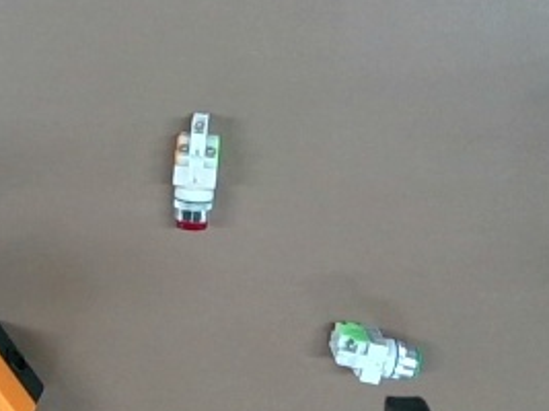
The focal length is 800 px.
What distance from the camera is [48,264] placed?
601mm

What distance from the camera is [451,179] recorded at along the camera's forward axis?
0.605 metres

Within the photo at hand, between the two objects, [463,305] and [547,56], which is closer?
[547,56]

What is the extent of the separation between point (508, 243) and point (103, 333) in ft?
1.029

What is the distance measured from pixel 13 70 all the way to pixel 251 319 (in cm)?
25.9

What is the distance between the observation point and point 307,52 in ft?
1.888

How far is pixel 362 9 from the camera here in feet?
1.871

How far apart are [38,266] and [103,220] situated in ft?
0.204

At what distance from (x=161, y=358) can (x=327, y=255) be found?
15.1cm

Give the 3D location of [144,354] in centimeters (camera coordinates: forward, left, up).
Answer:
(62.3, 10.1, -11.4)

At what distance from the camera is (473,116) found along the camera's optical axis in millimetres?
594

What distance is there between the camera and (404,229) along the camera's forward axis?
24.07 inches

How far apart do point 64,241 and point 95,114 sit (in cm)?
10.0

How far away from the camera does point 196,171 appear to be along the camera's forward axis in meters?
0.557

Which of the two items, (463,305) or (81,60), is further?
(463,305)

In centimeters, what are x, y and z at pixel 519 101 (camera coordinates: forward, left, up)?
(59.4, -17.8, 7.7)

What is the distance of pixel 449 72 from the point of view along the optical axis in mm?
586

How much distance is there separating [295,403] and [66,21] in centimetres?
33.9

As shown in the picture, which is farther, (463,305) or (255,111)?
(463,305)

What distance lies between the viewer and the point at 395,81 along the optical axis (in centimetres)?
58.4

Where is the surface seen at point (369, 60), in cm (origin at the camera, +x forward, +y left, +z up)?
(58.0, -6.8, 10.6)
